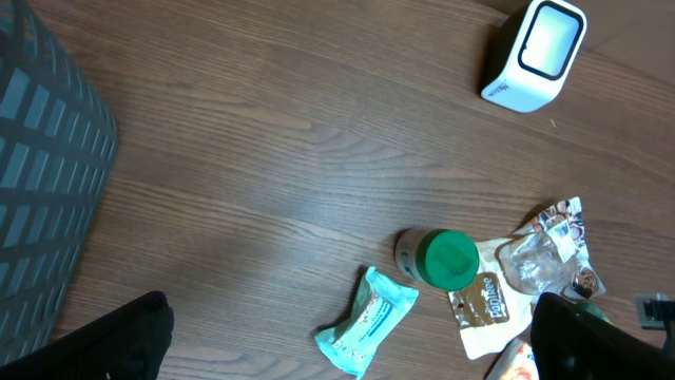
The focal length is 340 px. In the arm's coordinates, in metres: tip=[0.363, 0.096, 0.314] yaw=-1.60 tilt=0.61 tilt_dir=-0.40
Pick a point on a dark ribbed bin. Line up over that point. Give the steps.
Dark ribbed bin: at (57, 121)
Spot straight below the gripper: (270, 245)
Offset right in the image ≈ -0.159 m
Offset up in the image ≈ 0.093 m
Image right, in the arm's axes = (cos(yaw), sin(yaw)) = (cos(-1.60), sin(-1.60)) = (-0.029, -1.000)
Image up, in the arm's axes = (-sin(yaw), cos(yaw)) = (1.000, -0.029)
Move = offset right × image right + offset up × image up = -0.159 × (-0.029, -1.000) + 0.093 × (1.000, -0.029) = (0.098, 0.156) m
New position = tip + move = (0.363, 0.096) + (0.098, 0.156) = (0.461, 0.252) m
Distance to move = √(0.098² + 0.156²) = 0.184 m
Lined up before moving (within 0.02 m)? 0.184 ≥ 0.02, so no
